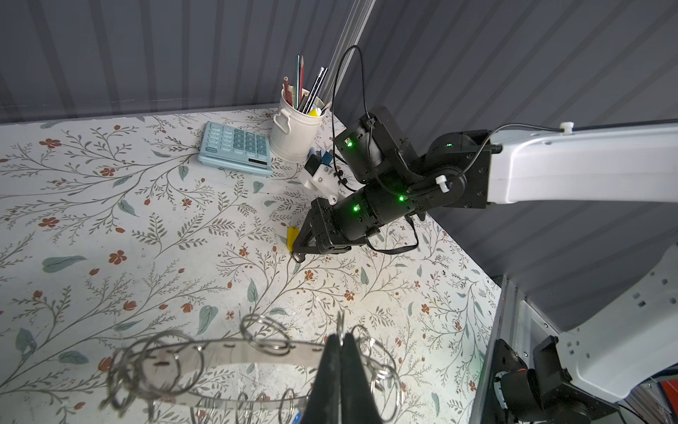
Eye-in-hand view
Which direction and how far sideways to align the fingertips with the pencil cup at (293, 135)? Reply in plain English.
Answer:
The off-center distance of the pencil cup at (293, 135) from the gripper centerline is 8 centimetres to the left.
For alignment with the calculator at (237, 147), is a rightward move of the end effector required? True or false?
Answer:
false
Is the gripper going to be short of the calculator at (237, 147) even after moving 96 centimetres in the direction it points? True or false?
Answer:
false
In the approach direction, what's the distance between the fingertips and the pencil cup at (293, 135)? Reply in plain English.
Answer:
The approach depth from the fingertips to the pencil cup at (293, 135) is about 43 centimetres.
